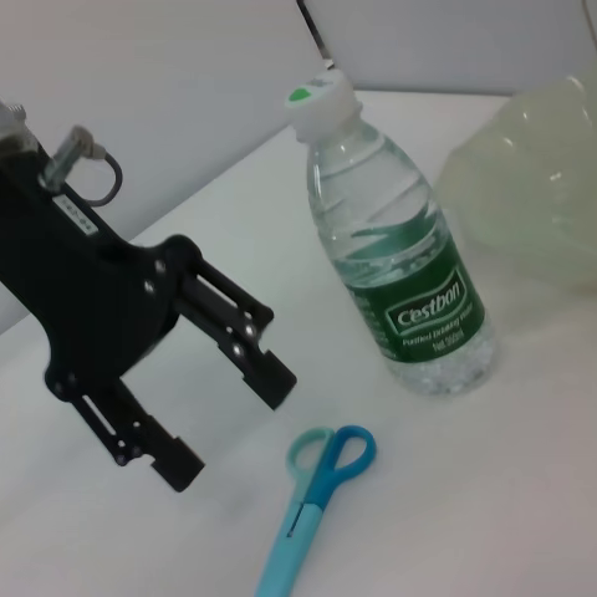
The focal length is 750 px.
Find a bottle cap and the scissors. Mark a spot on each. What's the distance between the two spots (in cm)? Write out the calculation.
Bottle cap: pixel (322, 105), depth: about 33.5 cm
Scissors: pixel (317, 481), depth: about 39.6 cm
Difference in the image plane: about 18.2 cm
Depth difference = 39.6 - 33.5 = 6.1 cm
Distance = sqrt(difference in the image plane^2 + depth difference^2) = sqrt(18.2^2 + 6.1^2) = 19.2 cm
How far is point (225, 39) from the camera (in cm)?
84.6
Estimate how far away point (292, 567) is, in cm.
36.3
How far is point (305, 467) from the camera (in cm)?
42.0
